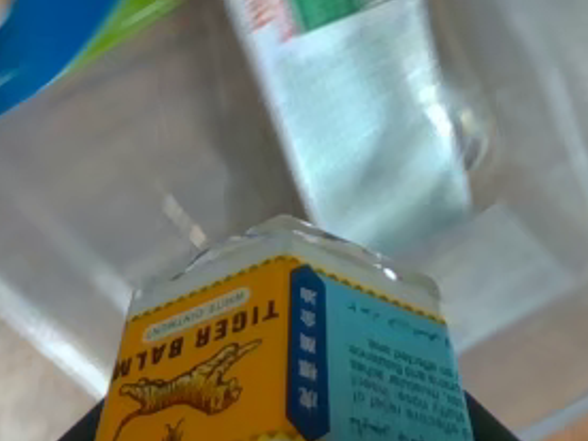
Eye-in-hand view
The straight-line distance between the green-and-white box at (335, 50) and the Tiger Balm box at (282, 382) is 15 cm.
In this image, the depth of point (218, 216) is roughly 25 cm.
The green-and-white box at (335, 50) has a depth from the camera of 20 cm.
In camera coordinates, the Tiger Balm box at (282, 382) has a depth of 6 cm.
